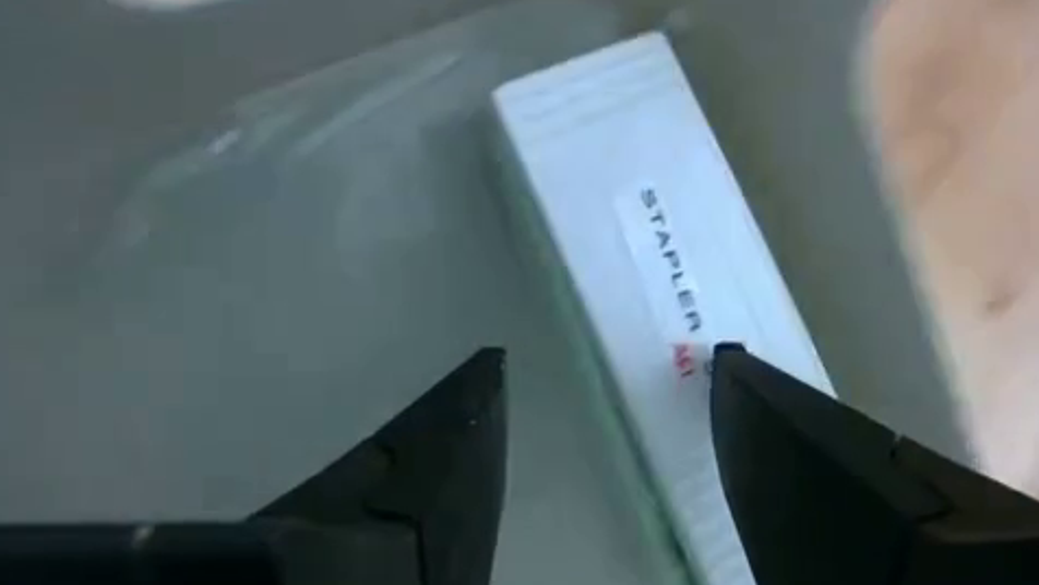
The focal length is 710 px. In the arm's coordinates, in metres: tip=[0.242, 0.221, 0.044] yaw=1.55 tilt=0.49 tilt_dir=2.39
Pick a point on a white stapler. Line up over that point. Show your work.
White stapler: at (675, 317)
Where the gripper would land: (603, 370)
Offset right in the picture ≈ 0.012 m
Offset up in the picture ≈ 0.008 m
Picture right, in the arm's axes = (cos(yaw), sin(yaw)) = (cos(1.55), sin(1.55)) = (0.021, 1.000)
Picture up, in the arm's axes = (-sin(yaw), cos(yaw)) = (-1.000, 0.021)
Move = offset right × picture right + offset up × picture up = 0.012 × (0.021, 1.000) + 0.008 × (-1.000, 0.021) = (-0.008, 0.012) m
Target = tip + move = (0.242, 0.221) + (-0.008, 0.012) = (0.234, 0.233) m
Length of the move = √((-0.008)² + 0.012²) = 0.014 m
Lined up to begin with (within 0.02 m)? 0.014 < 0.02, so yes
